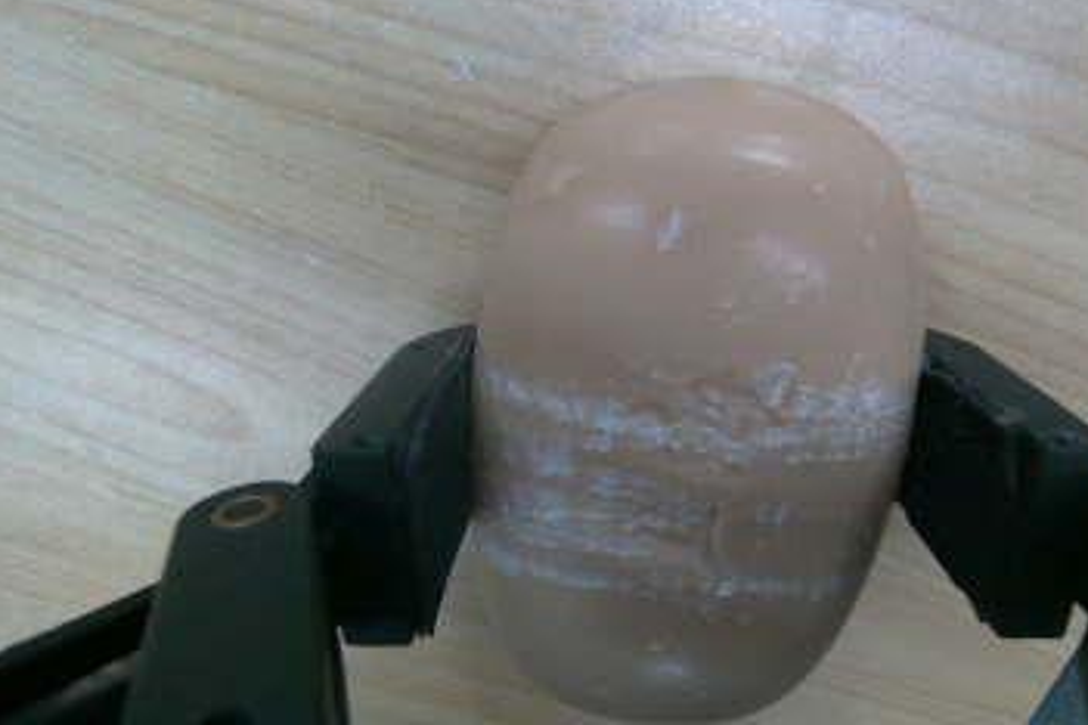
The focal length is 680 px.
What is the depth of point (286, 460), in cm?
10.6
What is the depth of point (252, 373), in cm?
10.2
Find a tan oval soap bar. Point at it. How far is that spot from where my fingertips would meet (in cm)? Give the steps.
Where the fingertips would meet: at (696, 404), depth ≈ 11.2 cm
Tan oval soap bar: at (702, 342), depth ≈ 6.6 cm
Ahead = object depth - fingertip depth = 6.6 - 11.2 = -4.6 cm
Right of the fingertips ≈ -0.3 cm
Down from the fingertips ≈ -0.9 cm
Total distance = sqrt(ahead^2 + right^2 + down^2) = sqrt((-4.6)^2 + (-0.3)^2 + (-0.9)^2) = 4.7 cm
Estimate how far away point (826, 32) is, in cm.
8.9
